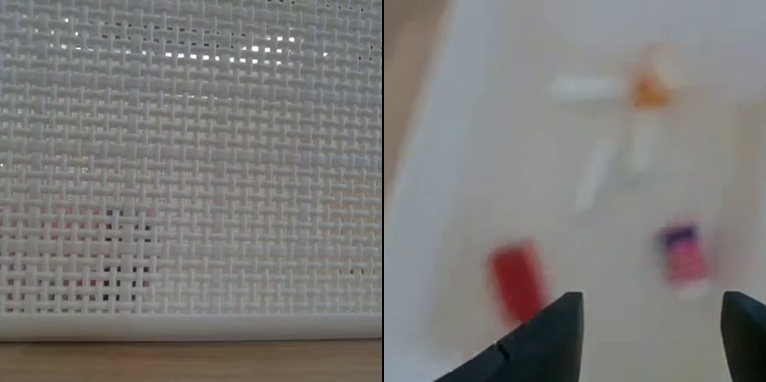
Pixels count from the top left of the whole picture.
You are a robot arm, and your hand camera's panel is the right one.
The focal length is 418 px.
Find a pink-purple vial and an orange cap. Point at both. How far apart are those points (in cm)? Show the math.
Pink-purple vial: at (681, 252), depth ≈ 48.0 cm
Orange cap: at (648, 91), depth ≈ 50.0 cm
Offset in the image plane ≈ 19.6 cm
Depth offset = 50.0 − 48.0 = 2.0 cm
Straight-line distance = √(offset in the image plane² + depth offset²) = √(19.6² + 2.0²) = 19.7 cm
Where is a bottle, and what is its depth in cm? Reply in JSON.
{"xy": [517, 277], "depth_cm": 40.9}
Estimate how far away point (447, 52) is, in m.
0.434
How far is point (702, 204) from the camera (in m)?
0.506
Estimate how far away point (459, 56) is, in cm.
43.8
